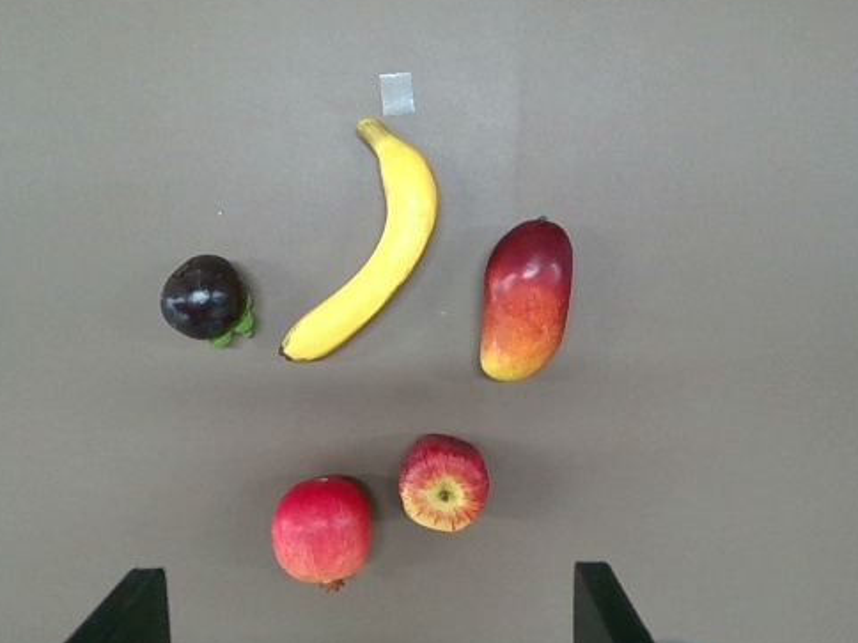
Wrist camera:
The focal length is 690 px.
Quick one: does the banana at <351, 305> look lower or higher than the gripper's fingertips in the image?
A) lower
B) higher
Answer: B) higher
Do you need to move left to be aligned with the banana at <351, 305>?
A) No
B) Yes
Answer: B) Yes
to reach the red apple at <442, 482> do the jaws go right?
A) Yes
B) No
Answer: A) Yes
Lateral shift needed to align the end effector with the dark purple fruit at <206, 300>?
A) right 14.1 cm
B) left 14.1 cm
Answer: B) left 14.1 cm
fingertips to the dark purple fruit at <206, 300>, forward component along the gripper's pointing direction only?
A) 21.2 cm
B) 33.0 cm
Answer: B) 33.0 cm
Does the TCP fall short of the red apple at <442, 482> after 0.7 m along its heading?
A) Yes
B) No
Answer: B) No
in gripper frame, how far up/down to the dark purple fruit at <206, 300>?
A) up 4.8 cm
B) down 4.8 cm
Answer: A) up 4.8 cm
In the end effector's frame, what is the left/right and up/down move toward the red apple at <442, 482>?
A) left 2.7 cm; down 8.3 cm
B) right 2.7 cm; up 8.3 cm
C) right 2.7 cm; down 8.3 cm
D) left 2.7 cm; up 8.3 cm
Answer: C) right 2.7 cm; down 8.3 cm
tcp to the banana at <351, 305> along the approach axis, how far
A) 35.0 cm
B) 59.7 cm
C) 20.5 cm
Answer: A) 35.0 cm
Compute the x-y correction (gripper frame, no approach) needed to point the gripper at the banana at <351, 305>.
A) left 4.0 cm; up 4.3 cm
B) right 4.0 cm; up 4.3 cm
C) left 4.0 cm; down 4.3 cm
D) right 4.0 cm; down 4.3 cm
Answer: A) left 4.0 cm; up 4.3 cm
